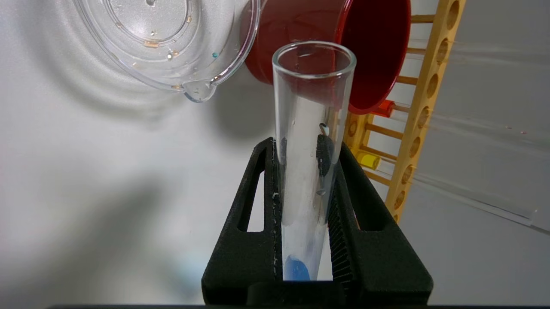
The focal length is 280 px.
(1) How far away from the viewer does pixel column 530, row 208 sit? Round it. Say it as you would aloud.
Solution: Thirty-eight centimetres
(2) Of the container at column 168, row 42 and the red cup at column 374, row 54, which is a longer way from the camera?
Solution: The red cup
(3) Could you work out the distance between pixel column 147, row 224 and the container at column 168, row 42? Round it. Say it as you would aloud.
Solution: Twelve centimetres
(4) distance from camera to pixel column 147, row 224? Round it. Say it as you would aloud.
Solution: Nineteen centimetres
(5) Report the depth value at pixel column 177, row 143. Round it. Say it as you would aloud.
Solution: Nineteen centimetres
